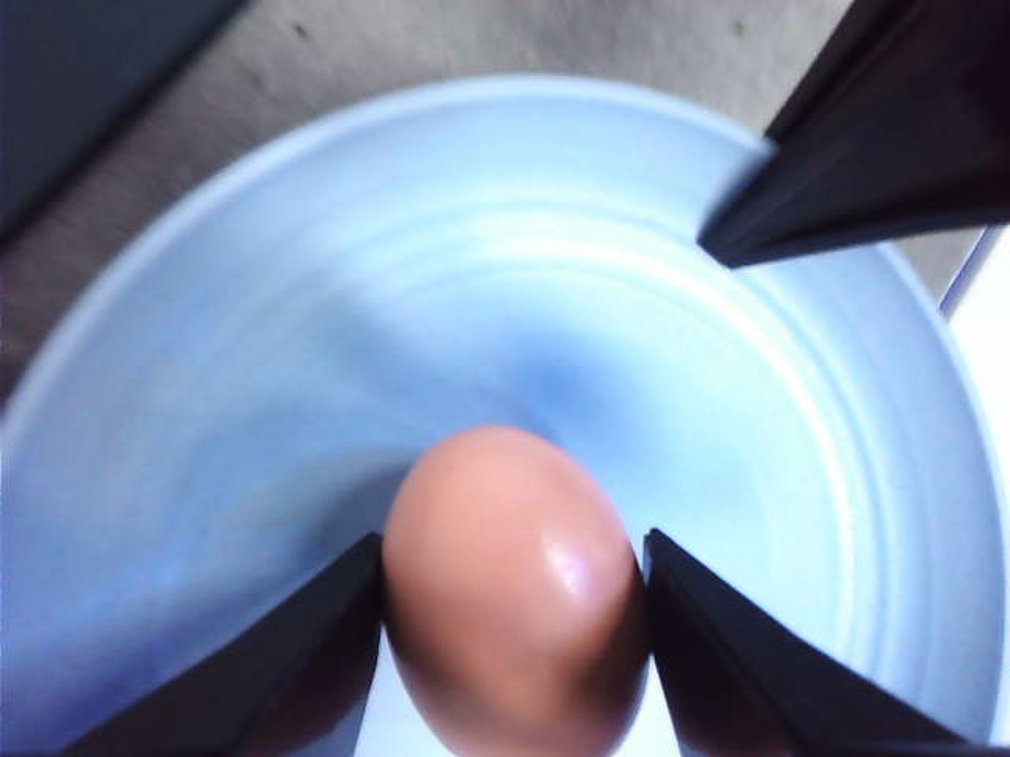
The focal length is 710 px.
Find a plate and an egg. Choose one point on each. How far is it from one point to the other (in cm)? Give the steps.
Plate: pixel (447, 259), depth: about 16.4 cm
Egg: pixel (516, 626), depth: about 10.4 cm
Difference across the image: about 6.5 cm
Depth difference = 16.4 - 10.4 = 6.0 cm
Distance = sqrt(difference across the image^2 + depth difference^2) = sqrt(6.5^2 + 6.0^2) = 8.8 cm
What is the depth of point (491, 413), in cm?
18.1
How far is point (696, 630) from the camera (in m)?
0.10
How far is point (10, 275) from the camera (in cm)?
23.8
